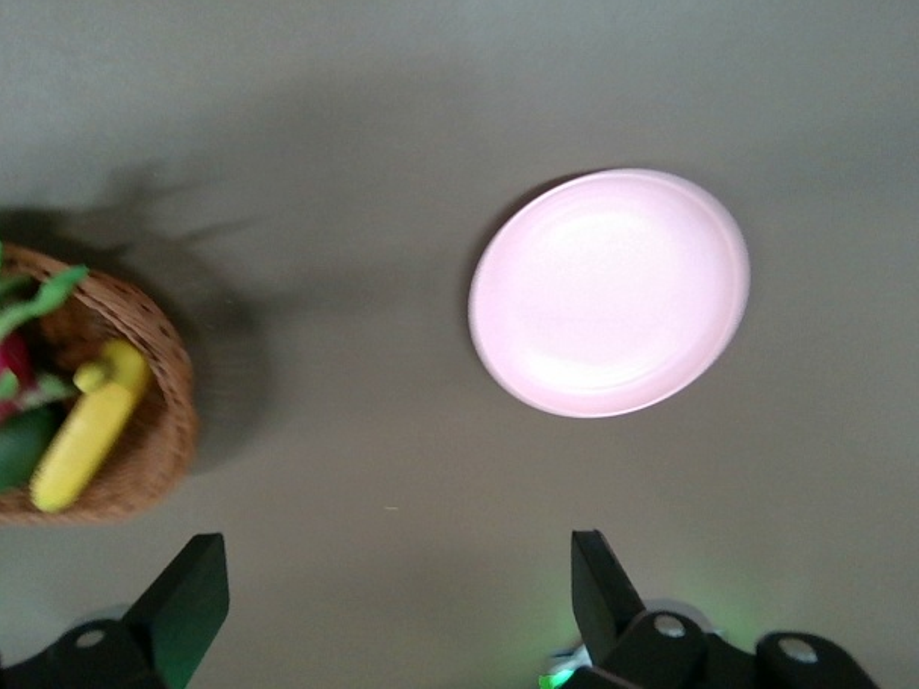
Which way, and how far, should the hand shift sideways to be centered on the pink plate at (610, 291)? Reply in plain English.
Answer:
I need to move sideways to line up with the pink plate, and the move is 14.4 cm to the right.
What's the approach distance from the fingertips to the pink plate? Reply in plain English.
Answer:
In the gripper's forward direction, the gap from the tips to the pink plate measures 28.6 cm.
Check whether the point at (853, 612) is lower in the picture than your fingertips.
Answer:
Yes.
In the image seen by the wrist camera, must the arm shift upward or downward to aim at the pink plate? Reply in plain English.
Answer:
In image space, the end effector points at the pink plate after moving up.
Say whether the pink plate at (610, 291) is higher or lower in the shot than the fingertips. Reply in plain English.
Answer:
The pink plate at (610, 291) is higher in the shot.
